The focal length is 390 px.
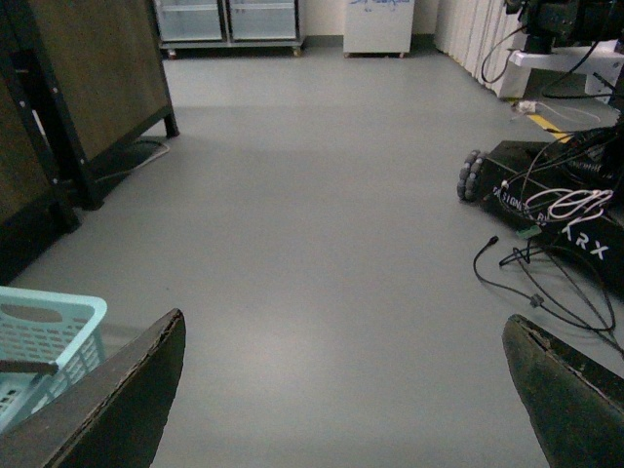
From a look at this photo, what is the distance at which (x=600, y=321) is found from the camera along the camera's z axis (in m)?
0.781

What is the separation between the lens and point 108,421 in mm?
68

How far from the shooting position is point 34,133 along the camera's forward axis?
0.969m

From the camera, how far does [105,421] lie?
0.067 meters

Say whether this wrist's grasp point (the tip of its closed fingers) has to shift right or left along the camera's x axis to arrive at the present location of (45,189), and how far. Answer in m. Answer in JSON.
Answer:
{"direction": "left", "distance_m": 0.706}

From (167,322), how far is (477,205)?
1.248 meters

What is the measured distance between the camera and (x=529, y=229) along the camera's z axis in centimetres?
96.5

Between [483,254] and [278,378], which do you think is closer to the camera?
[278,378]

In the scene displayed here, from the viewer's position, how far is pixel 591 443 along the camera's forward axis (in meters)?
0.073

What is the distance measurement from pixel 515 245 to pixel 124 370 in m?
1.109

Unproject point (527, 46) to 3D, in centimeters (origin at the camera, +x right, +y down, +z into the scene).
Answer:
(64.0, -57.1, 114.1)

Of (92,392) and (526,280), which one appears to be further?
(526,280)

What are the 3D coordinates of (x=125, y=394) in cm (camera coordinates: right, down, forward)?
(-3.5, 2.9, 7.2)

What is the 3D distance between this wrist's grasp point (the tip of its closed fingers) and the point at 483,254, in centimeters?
99.1

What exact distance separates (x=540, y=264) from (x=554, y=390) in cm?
100.7

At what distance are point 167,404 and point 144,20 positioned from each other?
67.01 inches

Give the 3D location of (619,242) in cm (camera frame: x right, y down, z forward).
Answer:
(61.9, 0.8, 77.4)

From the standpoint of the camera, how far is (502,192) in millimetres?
1034

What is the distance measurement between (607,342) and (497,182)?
1.568 ft

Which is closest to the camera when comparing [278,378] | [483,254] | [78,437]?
[78,437]

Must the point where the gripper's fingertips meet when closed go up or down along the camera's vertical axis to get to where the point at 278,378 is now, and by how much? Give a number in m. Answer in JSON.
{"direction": "down", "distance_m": 0.231}

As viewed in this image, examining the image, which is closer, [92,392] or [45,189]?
[92,392]

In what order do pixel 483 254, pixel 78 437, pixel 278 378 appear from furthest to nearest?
pixel 483 254 → pixel 278 378 → pixel 78 437

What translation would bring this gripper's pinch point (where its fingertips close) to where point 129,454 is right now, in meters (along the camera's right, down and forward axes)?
(-0.043, 0.020, -0.026)

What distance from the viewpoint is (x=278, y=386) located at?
0.686 metres

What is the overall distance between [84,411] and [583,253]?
39.73 inches

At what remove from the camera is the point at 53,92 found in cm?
100.5
